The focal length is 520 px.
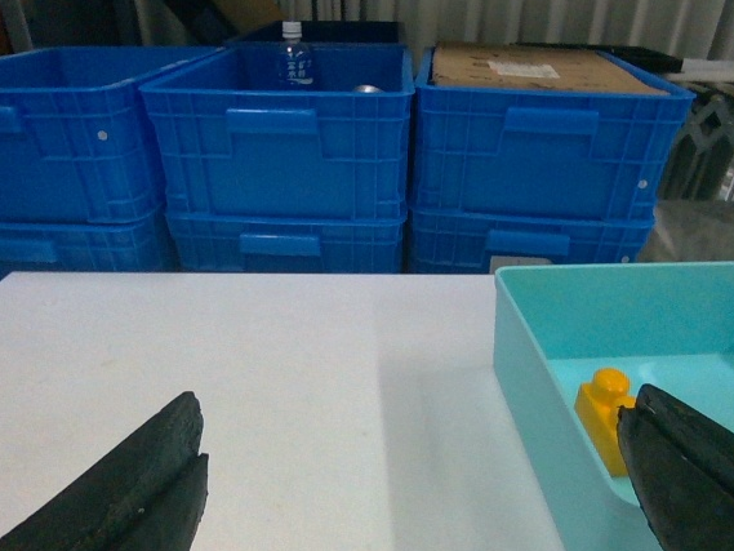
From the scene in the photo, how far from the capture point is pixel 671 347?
19.62 inches

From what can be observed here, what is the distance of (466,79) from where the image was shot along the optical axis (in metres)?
0.691

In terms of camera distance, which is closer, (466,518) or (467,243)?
(466,518)

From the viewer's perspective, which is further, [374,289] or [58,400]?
[374,289]

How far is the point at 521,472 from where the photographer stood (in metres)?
0.387

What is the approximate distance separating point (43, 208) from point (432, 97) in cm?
48.5

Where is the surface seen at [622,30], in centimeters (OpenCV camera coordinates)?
(93.6, -90.1, 190.9)

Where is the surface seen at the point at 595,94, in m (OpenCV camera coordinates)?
(0.262, -0.208, 0.598)

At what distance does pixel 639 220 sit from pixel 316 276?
418 millimetres

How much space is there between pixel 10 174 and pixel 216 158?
0.772 feet

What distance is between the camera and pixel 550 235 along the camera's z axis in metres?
0.673

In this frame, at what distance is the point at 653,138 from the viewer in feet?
2.022

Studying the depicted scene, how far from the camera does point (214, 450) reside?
407 millimetres

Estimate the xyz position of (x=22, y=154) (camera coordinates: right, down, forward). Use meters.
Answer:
(-0.391, -0.138, 0.598)

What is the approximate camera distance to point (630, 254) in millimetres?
691

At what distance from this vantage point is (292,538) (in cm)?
34.3

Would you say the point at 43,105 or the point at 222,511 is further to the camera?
the point at 43,105

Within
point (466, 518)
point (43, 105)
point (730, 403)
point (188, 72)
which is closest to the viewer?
point (466, 518)

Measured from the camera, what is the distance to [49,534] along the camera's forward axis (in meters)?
0.066

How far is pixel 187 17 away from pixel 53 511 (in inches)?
58.06

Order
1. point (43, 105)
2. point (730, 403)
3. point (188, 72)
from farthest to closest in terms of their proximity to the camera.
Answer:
1. point (188, 72)
2. point (43, 105)
3. point (730, 403)

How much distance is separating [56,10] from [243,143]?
701 millimetres

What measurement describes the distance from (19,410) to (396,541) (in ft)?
1.111
